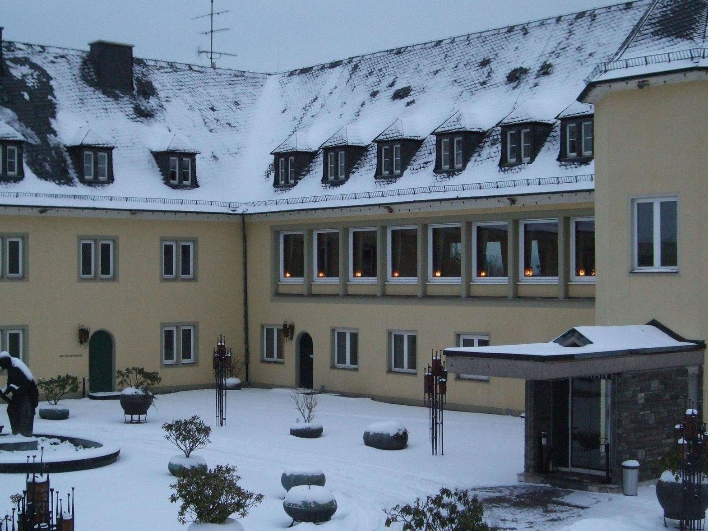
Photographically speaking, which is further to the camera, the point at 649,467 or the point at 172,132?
the point at 172,132

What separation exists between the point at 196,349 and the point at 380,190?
31.4 ft

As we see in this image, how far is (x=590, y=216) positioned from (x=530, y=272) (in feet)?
9.03

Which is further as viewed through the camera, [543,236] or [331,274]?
[331,274]

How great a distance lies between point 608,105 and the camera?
24.8m

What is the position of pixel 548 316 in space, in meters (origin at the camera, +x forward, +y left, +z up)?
(31.48, -5.73, -1.52)

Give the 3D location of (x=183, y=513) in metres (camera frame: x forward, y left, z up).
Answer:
(16.91, 2.71, -3.93)

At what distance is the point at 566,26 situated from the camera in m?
36.7

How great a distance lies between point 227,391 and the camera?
131 ft

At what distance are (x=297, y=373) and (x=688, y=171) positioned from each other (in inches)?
773

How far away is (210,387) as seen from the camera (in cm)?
4010

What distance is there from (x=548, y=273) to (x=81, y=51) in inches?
847

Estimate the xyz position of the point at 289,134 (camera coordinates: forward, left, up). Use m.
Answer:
(42.61, 2.56, 5.22)

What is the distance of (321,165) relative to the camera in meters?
39.4

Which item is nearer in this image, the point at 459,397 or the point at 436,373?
the point at 436,373

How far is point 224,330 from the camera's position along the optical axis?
40.4 metres

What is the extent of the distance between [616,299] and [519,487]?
5.43 m

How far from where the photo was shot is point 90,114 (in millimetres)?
39944

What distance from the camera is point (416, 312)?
115 feet

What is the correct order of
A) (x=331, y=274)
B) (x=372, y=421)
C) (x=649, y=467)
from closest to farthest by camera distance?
(x=649, y=467) < (x=372, y=421) < (x=331, y=274)

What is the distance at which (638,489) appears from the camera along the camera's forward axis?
2109 centimetres

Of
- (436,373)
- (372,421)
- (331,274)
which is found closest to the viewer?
(436,373)

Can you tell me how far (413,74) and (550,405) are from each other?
2043cm
